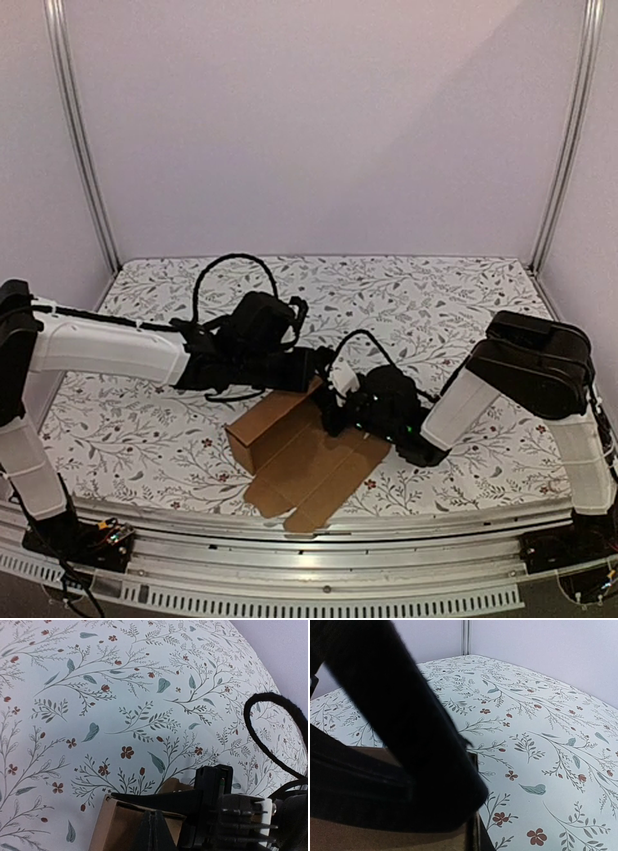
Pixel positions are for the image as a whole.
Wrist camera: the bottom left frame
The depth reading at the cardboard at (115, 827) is nine centimetres.
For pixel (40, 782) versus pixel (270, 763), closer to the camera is pixel (40, 782).
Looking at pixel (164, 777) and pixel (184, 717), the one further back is pixel (184, 717).
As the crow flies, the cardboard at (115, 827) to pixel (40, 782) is twelve centimetres.
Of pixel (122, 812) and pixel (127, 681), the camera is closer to pixel (122, 812).
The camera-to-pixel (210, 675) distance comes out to thirty centimetres.
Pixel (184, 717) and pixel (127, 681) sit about ten centimetres from each other.
